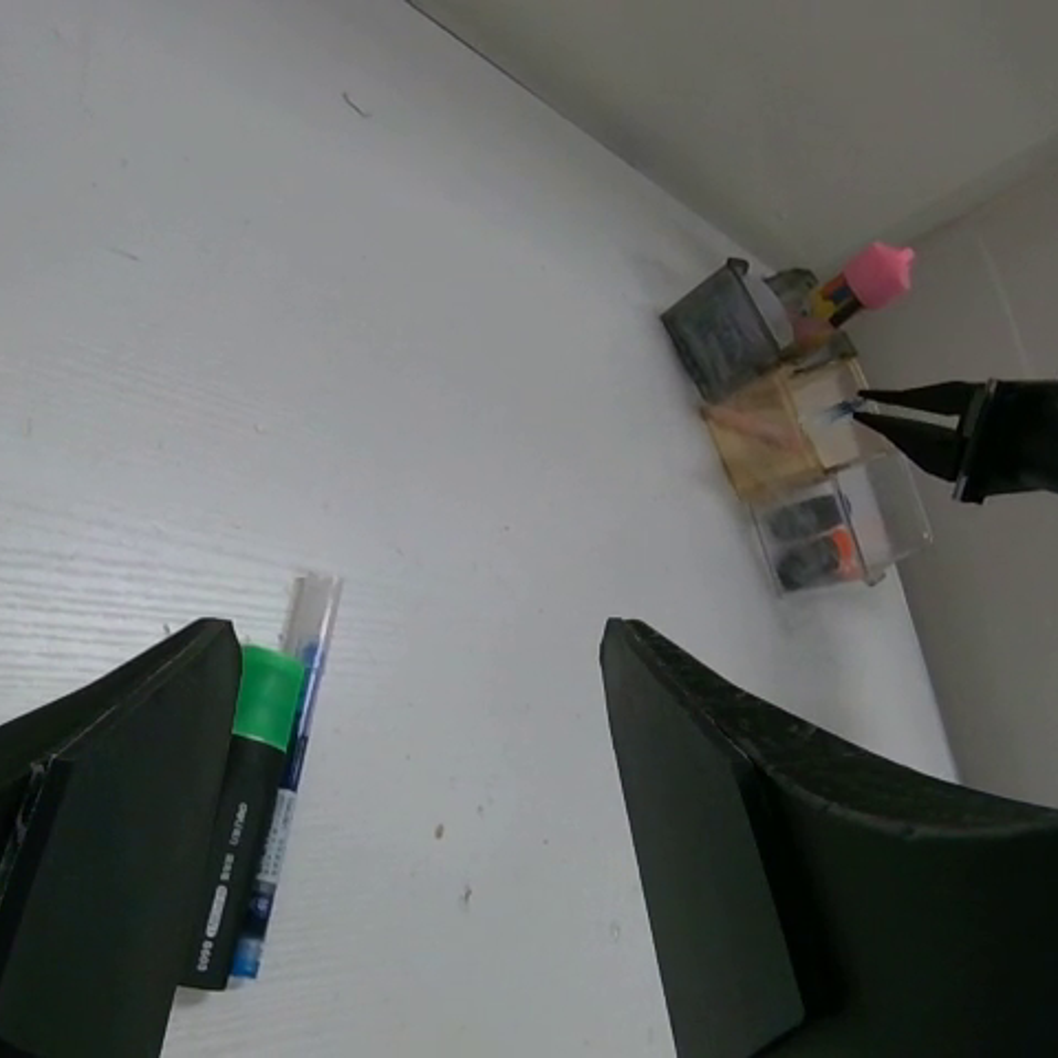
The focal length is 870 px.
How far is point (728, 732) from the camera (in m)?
0.091
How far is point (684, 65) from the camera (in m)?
0.628
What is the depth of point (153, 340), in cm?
31.7
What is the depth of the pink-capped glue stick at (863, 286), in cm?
62.4
